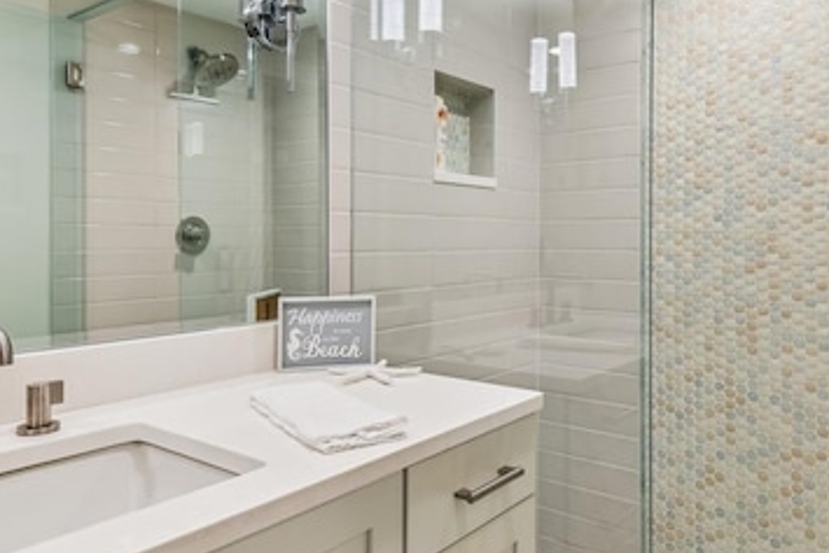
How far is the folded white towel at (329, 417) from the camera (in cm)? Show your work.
Opposite edges: (251, 397), (406, 433)
True span ≈ 26.0 cm
Span in the image = √((406 - 251)² + (433 - 397)²) = 159 px
Focal length ≈ 650 px
Distance from the camera = focal length · true span / span in the image = 650 · 26.0 / 159 = 106.3 cm
